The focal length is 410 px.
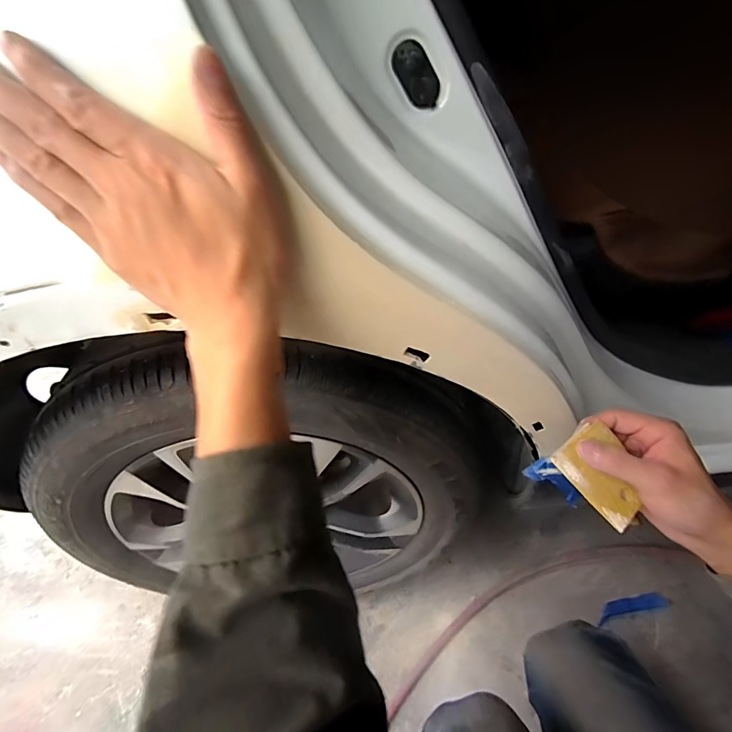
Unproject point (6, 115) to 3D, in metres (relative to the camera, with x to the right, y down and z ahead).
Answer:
(-0.169, -0.118, 0.192)

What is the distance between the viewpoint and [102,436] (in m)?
0.41

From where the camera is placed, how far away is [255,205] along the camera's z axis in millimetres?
205

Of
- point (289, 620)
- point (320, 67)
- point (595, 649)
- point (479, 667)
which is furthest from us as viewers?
point (479, 667)

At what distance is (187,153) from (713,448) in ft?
2.37

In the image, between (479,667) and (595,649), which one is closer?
(595,649)

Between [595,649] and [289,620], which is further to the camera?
[595,649]

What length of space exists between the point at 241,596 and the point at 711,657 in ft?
2.68

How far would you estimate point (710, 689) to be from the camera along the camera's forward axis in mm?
621

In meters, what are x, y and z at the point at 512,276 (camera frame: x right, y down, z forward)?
(0.123, -0.075, 0.344)

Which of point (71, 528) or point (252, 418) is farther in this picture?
point (71, 528)

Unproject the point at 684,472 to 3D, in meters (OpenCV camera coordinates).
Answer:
(0.237, 0.079, 0.304)

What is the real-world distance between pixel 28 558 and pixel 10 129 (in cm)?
111.0

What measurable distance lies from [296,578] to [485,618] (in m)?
0.69

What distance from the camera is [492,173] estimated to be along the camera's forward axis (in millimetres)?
374

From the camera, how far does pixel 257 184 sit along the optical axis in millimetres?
204

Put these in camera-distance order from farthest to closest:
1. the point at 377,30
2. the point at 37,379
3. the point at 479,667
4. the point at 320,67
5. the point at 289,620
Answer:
the point at 37,379 > the point at 479,667 > the point at 377,30 > the point at 320,67 > the point at 289,620

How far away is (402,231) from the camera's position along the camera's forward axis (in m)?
0.30

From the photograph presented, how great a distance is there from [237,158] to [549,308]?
11.71 inches

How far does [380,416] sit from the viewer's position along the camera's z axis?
426 mm

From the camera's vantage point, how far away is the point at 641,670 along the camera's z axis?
0.48 m

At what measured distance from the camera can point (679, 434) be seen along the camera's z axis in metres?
0.32

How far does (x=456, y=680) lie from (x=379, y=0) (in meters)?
0.90
